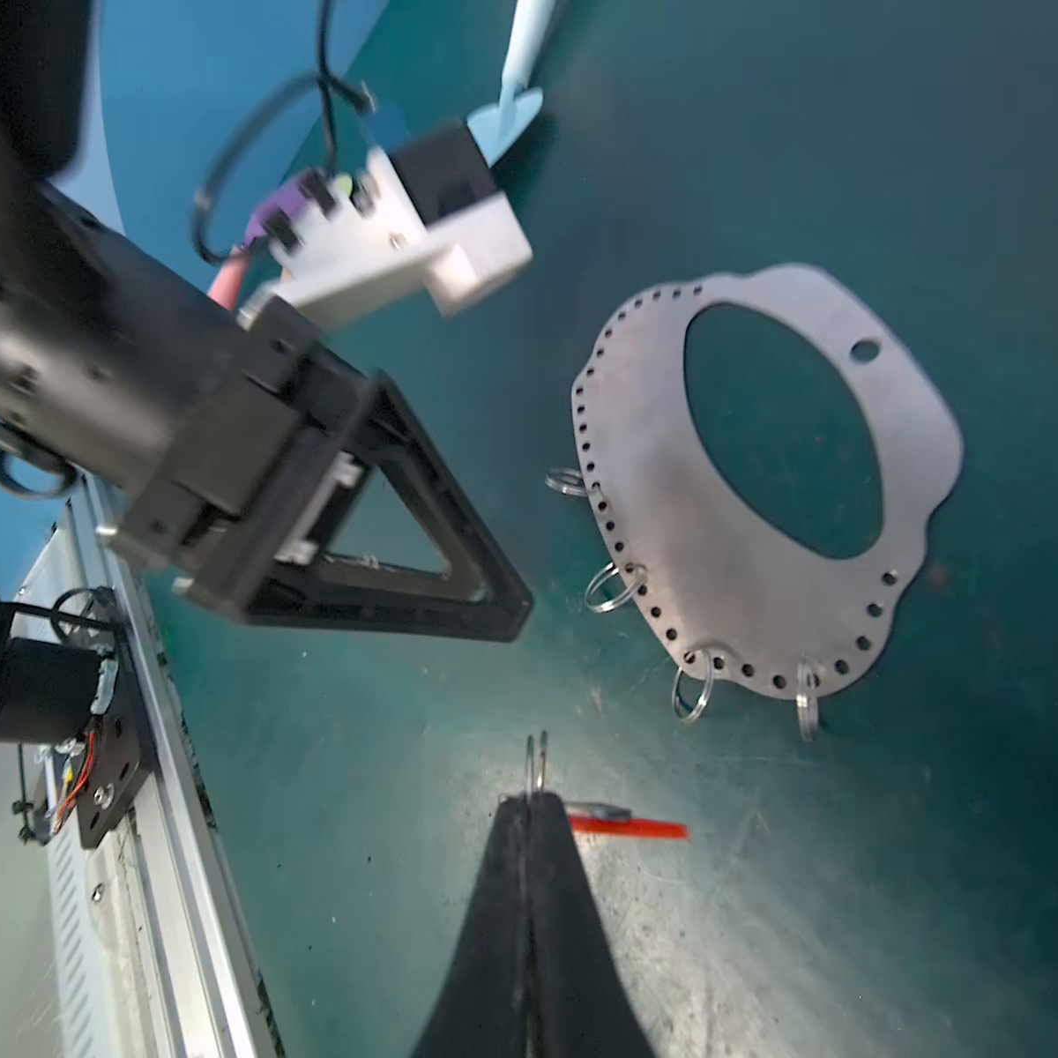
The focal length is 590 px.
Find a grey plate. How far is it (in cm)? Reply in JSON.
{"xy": [790, 611], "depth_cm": 18.8}
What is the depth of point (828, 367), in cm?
20.9
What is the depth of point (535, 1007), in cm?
6.3
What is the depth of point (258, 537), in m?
0.133
